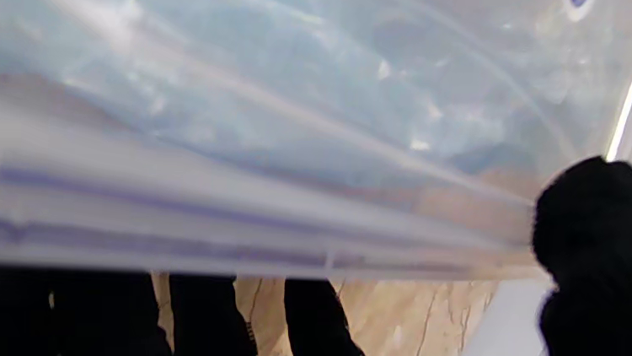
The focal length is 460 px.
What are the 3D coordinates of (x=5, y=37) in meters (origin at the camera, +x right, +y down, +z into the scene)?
(-0.059, -0.027, 0.078)

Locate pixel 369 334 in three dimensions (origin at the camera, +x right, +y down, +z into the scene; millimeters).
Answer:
(28, 87, 266)

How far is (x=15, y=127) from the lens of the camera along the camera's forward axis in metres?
0.084

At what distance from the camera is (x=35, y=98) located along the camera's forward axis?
8.6cm

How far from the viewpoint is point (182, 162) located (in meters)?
0.115

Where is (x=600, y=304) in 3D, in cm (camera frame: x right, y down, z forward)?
(3.8, 1.7, 6.9)

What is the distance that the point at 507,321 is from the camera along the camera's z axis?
0.401m

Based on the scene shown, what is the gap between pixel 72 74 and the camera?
9.0cm

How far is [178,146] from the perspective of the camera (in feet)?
0.372

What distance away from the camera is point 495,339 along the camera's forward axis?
0.399 meters

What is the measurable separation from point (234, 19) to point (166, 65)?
2.2 centimetres

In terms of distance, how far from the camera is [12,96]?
3.24 inches

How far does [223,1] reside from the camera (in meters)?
0.111
